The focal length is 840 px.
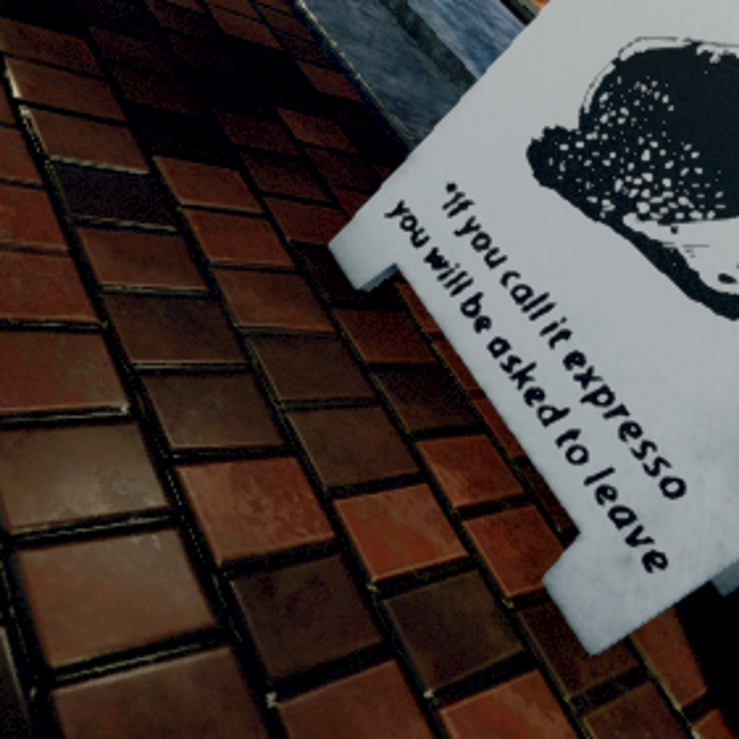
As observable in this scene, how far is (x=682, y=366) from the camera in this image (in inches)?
40.9

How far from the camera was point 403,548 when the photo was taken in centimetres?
105

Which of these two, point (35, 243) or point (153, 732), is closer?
point (153, 732)

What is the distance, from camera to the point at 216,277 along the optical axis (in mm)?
1209

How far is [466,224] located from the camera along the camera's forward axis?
123 cm

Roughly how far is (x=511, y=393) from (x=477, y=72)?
1.63 metres

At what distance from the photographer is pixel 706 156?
1.03 m

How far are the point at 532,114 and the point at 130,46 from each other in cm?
82

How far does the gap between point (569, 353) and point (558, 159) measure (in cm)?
27

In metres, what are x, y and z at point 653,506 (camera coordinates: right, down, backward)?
(0.34, 0.16, -1.04)

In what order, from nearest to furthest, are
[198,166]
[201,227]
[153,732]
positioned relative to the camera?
[153,732] < [201,227] < [198,166]

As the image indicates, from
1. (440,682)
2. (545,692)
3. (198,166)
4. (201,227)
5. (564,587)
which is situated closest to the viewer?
(440,682)

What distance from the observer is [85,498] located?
0.84 m

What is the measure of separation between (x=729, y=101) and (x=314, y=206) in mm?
737

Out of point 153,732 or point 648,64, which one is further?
point 648,64

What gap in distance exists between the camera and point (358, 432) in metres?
1.16

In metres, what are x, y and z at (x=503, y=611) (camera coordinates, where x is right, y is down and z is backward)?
(0.17, 0.30, -1.09)

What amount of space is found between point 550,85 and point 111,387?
0.73 m

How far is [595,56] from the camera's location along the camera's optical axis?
1140mm

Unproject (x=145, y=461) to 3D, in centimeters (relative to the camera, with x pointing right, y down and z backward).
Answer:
(-24, 10, -91)

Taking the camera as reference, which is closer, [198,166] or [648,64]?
[648,64]

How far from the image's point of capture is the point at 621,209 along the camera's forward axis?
1093 mm

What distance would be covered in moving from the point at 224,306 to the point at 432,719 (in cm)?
59
